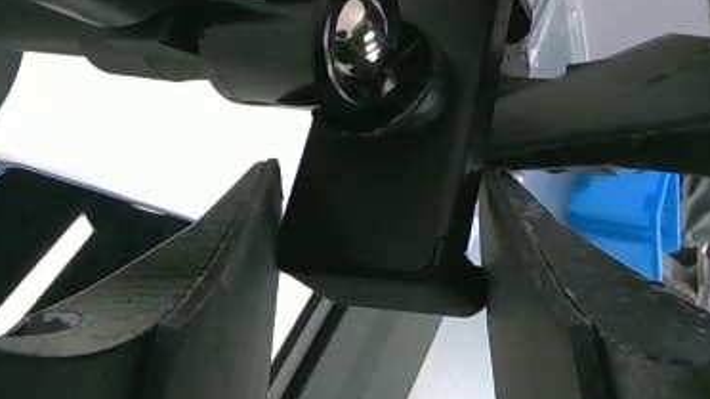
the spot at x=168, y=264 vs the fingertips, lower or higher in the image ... lower
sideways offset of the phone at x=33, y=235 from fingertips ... left by 12.6 centimetres
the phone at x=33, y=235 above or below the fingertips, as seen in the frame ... below
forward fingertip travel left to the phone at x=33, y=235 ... 4.7 centimetres
